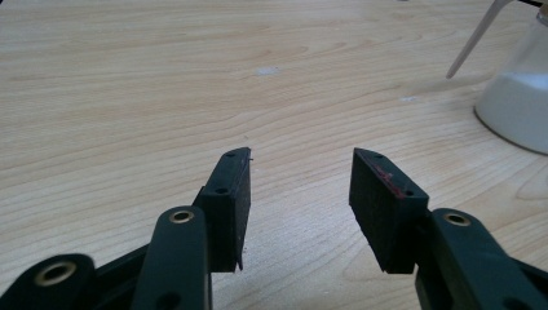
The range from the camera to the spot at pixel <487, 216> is 0.159 metres.
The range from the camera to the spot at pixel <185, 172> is 0.164 metres.
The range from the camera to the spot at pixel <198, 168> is 0.167 metres.
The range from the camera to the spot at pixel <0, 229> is 0.130 metres.
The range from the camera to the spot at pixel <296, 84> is 0.243 metres.
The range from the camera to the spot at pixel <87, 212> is 0.140 metres.
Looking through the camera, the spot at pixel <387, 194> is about 0.076 metres away.
